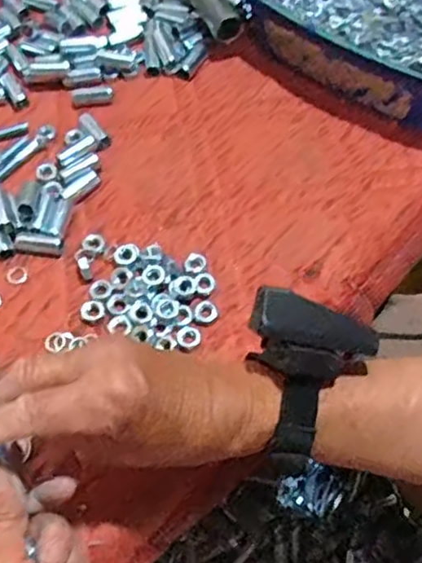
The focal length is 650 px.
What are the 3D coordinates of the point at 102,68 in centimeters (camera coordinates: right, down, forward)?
(-9.4, -18.5, 57.5)

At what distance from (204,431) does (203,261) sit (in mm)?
162

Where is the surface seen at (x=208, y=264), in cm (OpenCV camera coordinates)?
(-0.1, -1.2, 48.1)

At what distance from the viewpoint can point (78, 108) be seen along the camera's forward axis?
1.850 feet

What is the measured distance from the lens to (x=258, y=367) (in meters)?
0.384

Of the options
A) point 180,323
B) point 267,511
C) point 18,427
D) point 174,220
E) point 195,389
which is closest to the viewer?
point 18,427

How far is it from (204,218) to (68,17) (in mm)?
249

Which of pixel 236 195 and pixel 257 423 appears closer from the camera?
pixel 257 423

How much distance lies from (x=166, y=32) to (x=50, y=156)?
0.156m

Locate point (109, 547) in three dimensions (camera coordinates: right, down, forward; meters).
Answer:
(-0.061, 0.159, 0.390)

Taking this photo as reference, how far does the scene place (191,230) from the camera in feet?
1.643

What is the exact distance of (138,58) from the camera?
0.583m

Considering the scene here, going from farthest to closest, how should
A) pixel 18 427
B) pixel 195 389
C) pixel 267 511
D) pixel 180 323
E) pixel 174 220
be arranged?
pixel 267 511 > pixel 174 220 > pixel 180 323 > pixel 195 389 > pixel 18 427

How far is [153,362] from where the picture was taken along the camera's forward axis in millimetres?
342

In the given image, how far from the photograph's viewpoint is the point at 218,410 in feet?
1.151

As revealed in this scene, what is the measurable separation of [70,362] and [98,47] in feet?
1.145

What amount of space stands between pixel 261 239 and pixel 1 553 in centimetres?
27.7

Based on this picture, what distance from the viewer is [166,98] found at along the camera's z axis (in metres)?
0.567

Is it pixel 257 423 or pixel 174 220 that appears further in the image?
pixel 174 220

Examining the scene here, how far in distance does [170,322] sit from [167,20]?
11.79 inches

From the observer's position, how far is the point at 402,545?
56.0 cm

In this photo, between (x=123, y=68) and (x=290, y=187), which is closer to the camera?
(x=290, y=187)

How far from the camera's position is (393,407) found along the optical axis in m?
0.366
